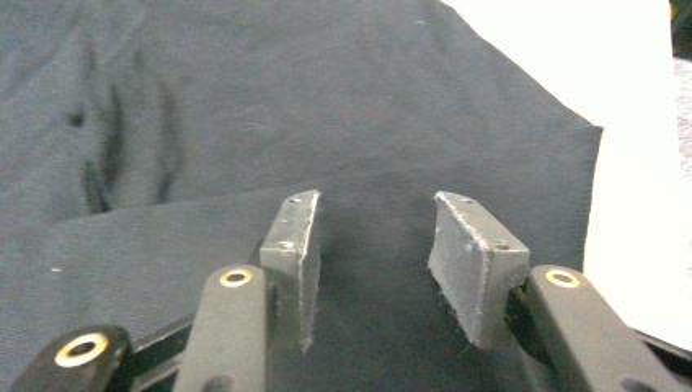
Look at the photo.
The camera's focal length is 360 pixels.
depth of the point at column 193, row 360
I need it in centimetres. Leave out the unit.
4.9
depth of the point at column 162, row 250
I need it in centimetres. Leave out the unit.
11.8
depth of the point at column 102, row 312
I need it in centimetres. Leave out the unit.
10.9
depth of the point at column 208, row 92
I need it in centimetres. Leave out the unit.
14.6
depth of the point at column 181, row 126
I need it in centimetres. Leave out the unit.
13.9
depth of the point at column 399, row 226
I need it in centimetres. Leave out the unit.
10.7
